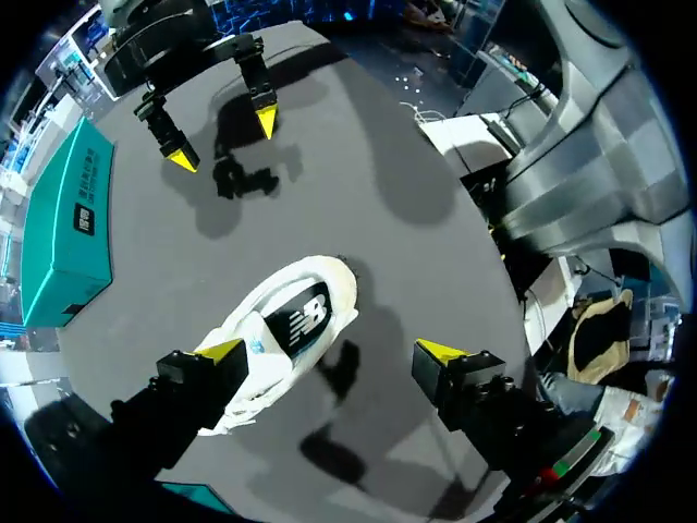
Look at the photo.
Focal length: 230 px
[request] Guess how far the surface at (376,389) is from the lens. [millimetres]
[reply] 262 mm
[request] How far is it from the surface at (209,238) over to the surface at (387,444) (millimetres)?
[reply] 384 mm
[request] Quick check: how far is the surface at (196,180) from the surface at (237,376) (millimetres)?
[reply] 331 mm
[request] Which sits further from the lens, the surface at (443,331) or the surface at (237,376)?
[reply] The surface at (443,331)
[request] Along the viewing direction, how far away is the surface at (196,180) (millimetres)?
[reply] 299 mm
